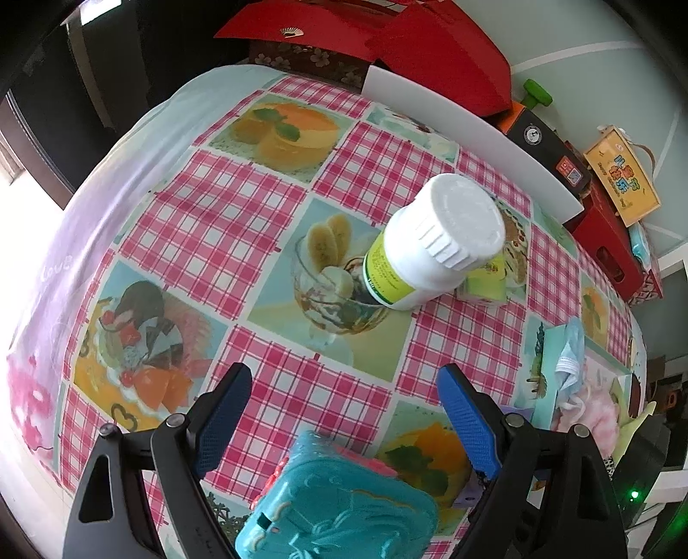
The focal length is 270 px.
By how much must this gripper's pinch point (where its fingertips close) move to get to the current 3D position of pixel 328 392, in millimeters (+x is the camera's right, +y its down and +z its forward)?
(-10, 33, 46)

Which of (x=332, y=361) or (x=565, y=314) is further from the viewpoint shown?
(x=565, y=314)

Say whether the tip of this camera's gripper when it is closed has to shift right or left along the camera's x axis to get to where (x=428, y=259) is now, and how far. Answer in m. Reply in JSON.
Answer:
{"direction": "right", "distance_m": 0.044}

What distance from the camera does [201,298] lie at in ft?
0.565

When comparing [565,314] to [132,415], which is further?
[565,314]

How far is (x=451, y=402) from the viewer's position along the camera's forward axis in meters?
0.098

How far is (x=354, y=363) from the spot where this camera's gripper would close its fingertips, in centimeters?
5.7

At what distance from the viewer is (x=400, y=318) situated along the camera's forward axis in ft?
0.669

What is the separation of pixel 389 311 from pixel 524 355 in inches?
6.17

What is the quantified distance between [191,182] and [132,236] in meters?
0.072

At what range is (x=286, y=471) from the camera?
0.301ft

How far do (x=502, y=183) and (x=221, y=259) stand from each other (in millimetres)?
337

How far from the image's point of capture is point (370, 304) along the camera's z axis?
202mm

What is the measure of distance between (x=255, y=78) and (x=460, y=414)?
0.407 m

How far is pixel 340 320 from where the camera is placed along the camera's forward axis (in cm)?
19.3

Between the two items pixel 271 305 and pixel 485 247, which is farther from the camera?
pixel 271 305

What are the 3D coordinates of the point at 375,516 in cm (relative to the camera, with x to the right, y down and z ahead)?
(1.4, 9.1, 8.0)

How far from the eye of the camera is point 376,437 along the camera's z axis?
172mm

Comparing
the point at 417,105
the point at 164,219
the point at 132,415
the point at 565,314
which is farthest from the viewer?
the point at 417,105

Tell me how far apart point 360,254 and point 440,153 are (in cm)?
17.6

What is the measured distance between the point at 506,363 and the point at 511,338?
0.028 m

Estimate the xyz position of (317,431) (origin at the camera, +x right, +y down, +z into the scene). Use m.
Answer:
(-0.018, 0.095, 0.167)

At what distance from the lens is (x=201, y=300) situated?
172 millimetres

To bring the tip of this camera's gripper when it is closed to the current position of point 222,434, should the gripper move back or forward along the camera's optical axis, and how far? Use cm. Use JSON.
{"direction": "back", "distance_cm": 5.2}

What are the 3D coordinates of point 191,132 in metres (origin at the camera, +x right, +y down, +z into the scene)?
(-0.160, -0.173, 0.206)

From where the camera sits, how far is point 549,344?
0.706 feet

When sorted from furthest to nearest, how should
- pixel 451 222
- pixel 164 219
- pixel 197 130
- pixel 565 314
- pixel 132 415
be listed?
pixel 565 314 > pixel 197 130 > pixel 164 219 > pixel 132 415 > pixel 451 222
